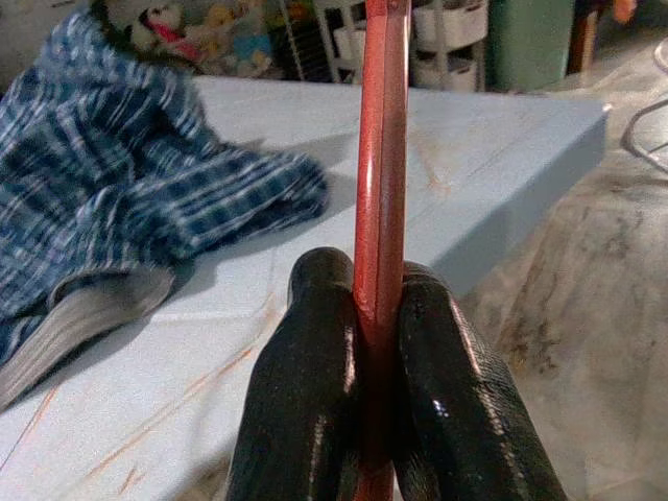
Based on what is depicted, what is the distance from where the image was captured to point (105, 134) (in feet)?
0.962

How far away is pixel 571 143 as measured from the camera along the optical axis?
32.4cm

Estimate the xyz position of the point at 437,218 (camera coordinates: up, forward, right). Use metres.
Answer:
(0.021, 0.283, 0.066)

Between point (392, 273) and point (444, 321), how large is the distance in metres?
0.012

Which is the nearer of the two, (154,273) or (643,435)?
(154,273)

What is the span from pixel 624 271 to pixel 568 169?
0.989 m

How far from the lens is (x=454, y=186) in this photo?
0.311m

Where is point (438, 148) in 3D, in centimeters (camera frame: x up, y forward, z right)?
(8.6, 36.4, 8.6)

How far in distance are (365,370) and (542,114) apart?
37.4cm

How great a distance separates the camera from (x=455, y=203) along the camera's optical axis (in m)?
0.294

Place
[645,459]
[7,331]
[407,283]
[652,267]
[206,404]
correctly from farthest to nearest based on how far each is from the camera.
[652,267]
[645,459]
[7,331]
[206,404]
[407,283]

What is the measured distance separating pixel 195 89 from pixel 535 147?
0.263 metres

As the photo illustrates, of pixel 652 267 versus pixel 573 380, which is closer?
pixel 573 380

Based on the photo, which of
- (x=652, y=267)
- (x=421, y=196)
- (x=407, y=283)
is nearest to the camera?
(x=407, y=283)

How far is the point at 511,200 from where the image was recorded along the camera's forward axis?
11.37 inches

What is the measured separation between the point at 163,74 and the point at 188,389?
8.29 inches

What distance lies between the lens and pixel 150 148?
0.321 meters

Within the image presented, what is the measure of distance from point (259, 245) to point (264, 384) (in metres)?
0.243

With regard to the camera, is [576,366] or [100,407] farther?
[576,366]

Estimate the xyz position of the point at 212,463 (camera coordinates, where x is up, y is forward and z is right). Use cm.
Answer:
(-9.0, 17.8, -5.3)

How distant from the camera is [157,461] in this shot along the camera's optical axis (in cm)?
18.1

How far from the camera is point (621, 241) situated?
1210 millimetres

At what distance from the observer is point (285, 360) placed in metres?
0.061
